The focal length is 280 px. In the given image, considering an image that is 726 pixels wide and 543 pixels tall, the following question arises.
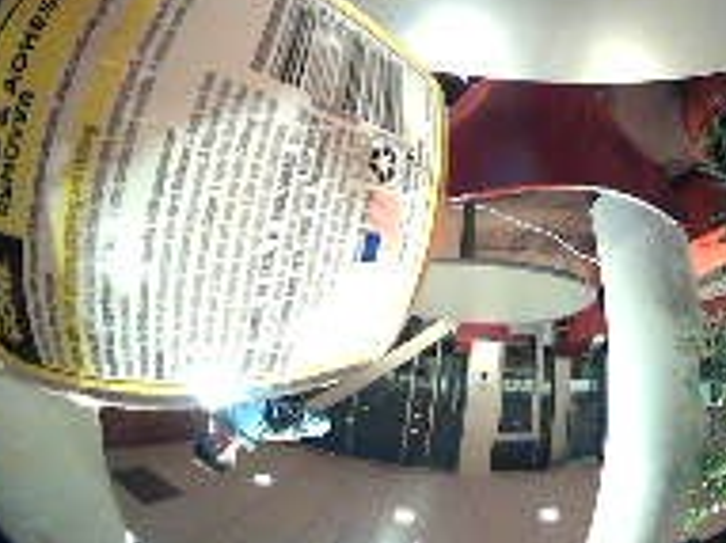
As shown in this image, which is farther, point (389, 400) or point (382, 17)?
point (389, 400)

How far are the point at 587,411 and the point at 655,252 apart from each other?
10.733 feet

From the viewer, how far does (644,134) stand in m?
0.826

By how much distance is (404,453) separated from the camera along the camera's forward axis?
3.688 metres

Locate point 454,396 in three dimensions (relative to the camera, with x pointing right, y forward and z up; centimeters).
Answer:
(120.4, 379.0, -180.2)

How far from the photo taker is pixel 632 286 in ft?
3.171

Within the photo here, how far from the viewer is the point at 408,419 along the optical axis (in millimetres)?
3824

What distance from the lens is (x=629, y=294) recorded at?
0.974 m

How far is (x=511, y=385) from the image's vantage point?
11.861 ft

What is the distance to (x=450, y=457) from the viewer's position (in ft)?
11.559

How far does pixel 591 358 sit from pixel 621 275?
3052 millimetres

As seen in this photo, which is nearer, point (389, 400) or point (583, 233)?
point (583, 233)

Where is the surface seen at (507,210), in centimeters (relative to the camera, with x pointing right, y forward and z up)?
(121.2, 215.1, 47.6)

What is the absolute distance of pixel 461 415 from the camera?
3.691m

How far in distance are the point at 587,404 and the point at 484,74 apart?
447.1cm

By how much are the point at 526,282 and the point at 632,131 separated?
1028 millimetres

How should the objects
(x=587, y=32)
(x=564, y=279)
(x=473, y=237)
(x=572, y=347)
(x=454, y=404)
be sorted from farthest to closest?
(x=454, y=404) > (x=572, y=347) > (x=473, y=237) > (x=564, y=279) > (x=587, y=32)

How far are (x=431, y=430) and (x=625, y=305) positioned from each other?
3411 mm

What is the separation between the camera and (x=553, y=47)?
0.144m

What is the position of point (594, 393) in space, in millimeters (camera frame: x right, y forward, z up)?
(2935, 2951, -1821)

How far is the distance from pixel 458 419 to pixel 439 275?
12.210 feet

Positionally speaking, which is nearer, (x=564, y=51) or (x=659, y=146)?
(x=564, y=51)

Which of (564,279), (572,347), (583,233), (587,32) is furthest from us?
(572,347)
